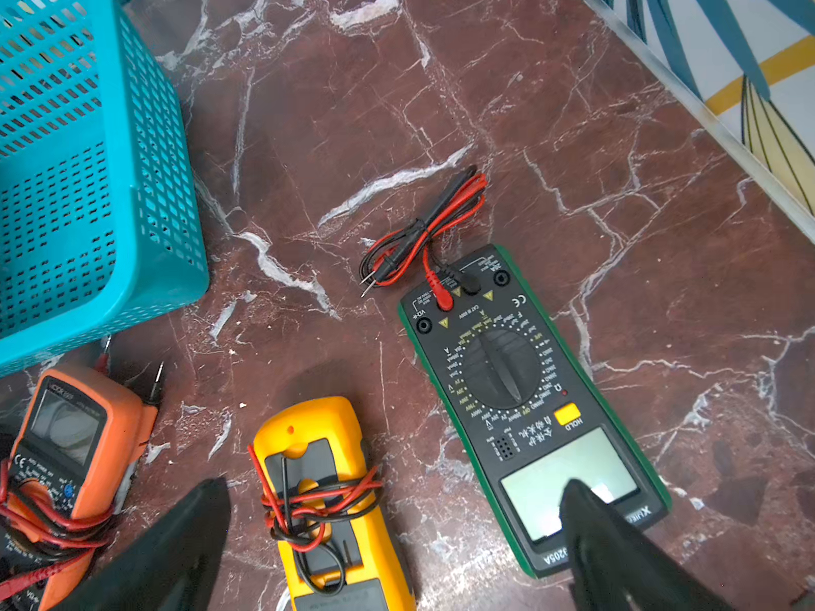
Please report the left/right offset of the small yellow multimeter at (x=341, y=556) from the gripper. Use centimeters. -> left: 2.9 cm
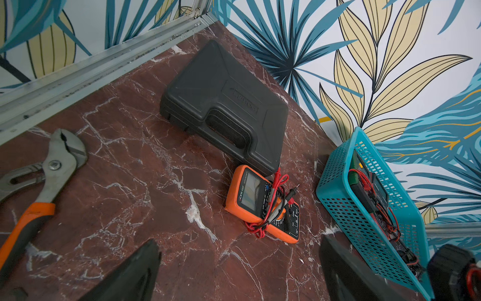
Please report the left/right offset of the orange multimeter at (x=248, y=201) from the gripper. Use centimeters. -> right: 1.3 cm
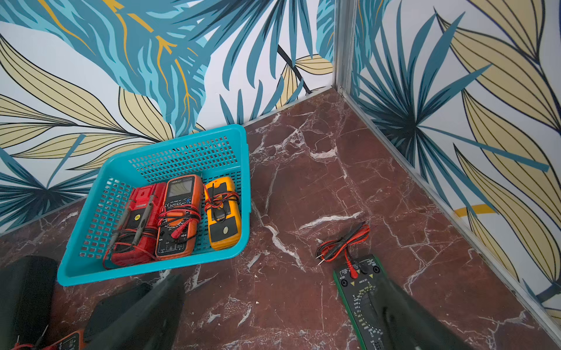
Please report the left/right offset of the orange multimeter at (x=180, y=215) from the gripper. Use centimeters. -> left: 20.4 cm
